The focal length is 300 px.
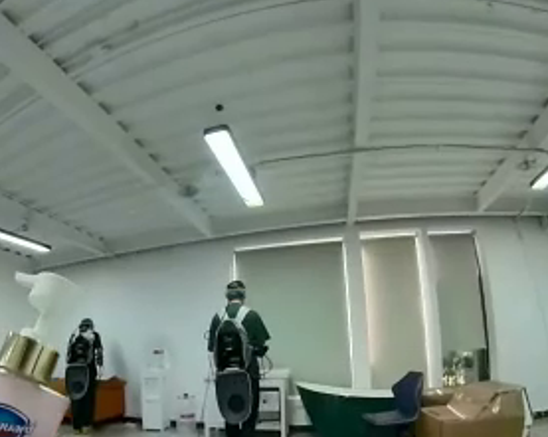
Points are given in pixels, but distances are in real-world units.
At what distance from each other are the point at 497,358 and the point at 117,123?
5084mm

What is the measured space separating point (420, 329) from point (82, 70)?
452.3 cm

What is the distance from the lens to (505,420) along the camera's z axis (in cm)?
174.4

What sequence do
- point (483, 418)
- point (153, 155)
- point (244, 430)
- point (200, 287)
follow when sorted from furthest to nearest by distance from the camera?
point (200, 287), point (153, 155), point (244, 430), point (483, 418)

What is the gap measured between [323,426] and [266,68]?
3455 mm

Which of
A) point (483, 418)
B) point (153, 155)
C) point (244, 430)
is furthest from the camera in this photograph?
point (153, 155)

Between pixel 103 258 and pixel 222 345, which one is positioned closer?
pixel 222 345

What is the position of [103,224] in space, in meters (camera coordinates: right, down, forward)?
(-2.521, -0.025, 4.176)

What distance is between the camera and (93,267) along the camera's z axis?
15.640 feet

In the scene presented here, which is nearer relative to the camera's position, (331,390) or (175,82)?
(175,82)

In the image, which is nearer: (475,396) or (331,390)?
(475,396)

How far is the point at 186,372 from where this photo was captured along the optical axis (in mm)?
3750

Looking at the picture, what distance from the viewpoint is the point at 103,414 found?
3.239 m

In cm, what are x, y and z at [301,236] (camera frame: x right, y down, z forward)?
(40.6, 25.1, 444.4)

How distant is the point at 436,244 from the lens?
412.3cm

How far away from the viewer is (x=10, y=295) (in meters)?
4.429

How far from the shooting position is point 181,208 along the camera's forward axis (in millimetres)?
3628

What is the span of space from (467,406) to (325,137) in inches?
110.20

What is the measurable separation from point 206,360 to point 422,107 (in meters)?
3.902

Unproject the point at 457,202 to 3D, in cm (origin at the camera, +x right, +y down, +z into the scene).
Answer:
(251.5, -33.3, 394.7)

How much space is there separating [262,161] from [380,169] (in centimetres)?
136.9

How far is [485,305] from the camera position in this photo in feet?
11.804

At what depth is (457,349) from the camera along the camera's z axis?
3.484m
